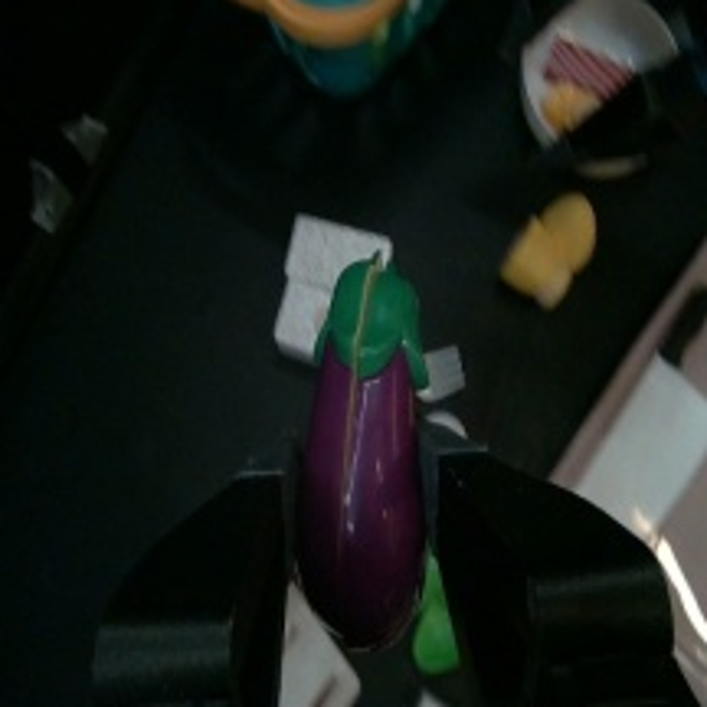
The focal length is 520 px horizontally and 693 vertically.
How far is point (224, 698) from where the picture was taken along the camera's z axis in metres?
0.07

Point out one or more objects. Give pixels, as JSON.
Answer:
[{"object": "eggplant", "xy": [361, 486]}]

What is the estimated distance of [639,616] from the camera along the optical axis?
0.236ft

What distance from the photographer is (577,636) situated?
0.234 feet

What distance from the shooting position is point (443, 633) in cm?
30.6

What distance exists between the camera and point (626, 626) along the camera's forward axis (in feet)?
0.24
